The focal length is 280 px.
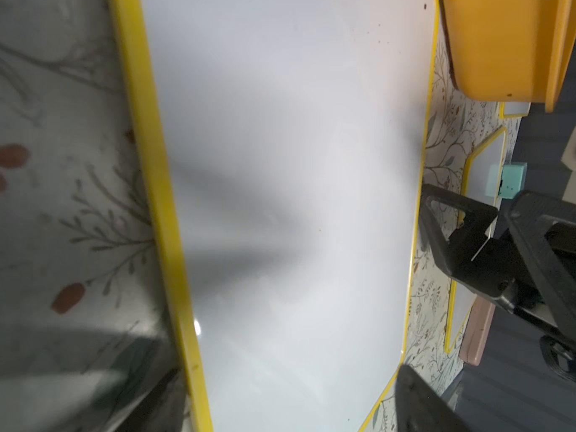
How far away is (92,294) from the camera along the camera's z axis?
78 millimetres

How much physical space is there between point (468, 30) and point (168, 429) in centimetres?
27.2

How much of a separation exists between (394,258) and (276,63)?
0.171 m

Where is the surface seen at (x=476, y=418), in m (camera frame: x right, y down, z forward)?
(0.433, 0.436, 0.642)

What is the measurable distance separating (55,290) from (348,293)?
14.4cm

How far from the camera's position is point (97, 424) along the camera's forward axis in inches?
3.36

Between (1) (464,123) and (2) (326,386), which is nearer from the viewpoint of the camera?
(2) (326,386)

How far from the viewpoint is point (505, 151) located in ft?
1.715

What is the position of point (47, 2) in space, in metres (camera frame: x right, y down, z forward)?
(-0.052, -0.043, 0.062)

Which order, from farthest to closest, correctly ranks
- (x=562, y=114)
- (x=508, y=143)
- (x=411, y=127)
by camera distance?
(x=562, y=114) → (x=508, y=143) → (x=411, y=127)

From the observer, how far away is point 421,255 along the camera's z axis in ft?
0.916

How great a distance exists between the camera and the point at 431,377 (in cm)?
41.7

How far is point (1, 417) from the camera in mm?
69

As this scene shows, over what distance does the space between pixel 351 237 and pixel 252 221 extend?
0.247ft

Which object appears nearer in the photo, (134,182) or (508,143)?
(134,182)

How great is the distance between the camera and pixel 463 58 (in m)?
0.223

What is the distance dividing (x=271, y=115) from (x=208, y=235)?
4.8 cm

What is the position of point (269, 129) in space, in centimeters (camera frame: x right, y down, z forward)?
(-0.7, -3.1, 10.8)

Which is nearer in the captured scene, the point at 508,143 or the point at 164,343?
the point at 164,343

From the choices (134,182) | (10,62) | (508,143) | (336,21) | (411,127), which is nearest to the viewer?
(10,62)

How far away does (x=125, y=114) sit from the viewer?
0.076 meters

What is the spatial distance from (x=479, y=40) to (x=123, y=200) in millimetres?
248

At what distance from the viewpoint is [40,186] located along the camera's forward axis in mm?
67
